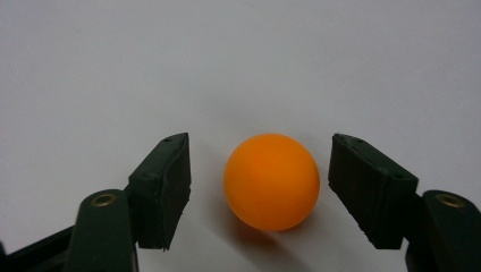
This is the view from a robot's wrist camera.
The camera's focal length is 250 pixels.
Quick check: width of the orange ball?
[a] 2.2 cm [b] 3.7 cm
Answer: [b]
Find the depth of the orange ball.
[a] 5.1 cm [b] 8.7 cm
Answer: [b]
